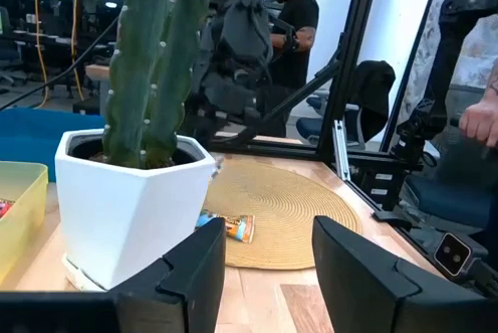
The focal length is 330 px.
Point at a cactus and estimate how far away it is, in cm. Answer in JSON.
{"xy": [161, 15], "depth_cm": 24.3}
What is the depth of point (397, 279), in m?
0.06
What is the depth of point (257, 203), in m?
0.56
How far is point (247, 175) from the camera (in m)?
0.68
